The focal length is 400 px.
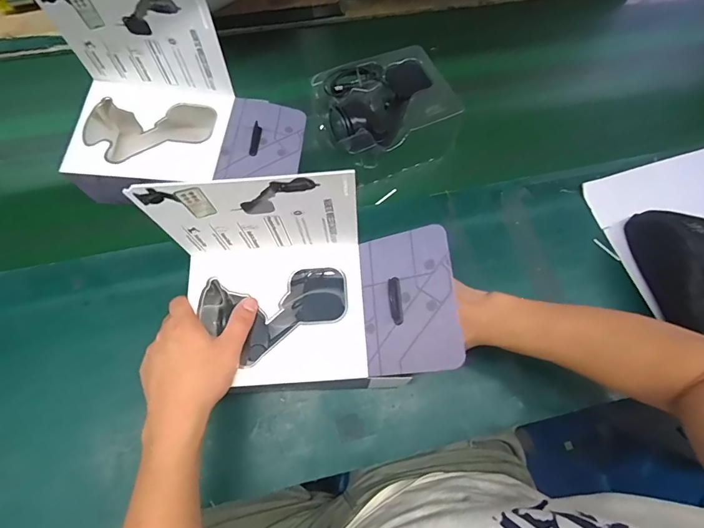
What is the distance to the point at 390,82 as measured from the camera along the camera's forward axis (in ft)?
2.01

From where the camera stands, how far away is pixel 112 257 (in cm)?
55.9

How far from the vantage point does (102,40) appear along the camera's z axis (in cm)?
49.4

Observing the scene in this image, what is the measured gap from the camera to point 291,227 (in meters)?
0.41

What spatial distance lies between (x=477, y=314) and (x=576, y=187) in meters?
0.32

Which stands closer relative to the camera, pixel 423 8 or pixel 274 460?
pixel 274 460

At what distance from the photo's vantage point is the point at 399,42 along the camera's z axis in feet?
2.69

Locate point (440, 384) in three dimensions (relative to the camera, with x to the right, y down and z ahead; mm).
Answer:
(112, 151, 501)

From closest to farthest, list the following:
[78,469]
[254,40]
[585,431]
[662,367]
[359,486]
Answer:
[662,367] → [78,469] → [359,486] → [254,40] → [585,431]

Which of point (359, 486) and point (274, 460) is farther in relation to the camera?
point (359, 486)

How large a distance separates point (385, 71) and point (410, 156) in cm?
13.3

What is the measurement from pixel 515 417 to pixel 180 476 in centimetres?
39.7

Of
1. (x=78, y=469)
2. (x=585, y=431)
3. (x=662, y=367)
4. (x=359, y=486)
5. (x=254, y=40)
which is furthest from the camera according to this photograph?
(x=585, y=431)

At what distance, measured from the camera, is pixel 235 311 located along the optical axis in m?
0.43

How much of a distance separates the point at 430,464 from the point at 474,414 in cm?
11.7

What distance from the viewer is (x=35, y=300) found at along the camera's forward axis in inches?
20.56

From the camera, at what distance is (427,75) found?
0.61 m

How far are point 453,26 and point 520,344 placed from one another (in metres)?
0.68

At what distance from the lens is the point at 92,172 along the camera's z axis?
50.6 cm

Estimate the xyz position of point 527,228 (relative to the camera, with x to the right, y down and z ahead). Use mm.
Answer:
(263, -54, 595)

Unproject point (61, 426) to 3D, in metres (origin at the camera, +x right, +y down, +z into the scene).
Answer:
(-0.342, 0.192, 0.469)

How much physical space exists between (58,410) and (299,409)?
28.5 cm
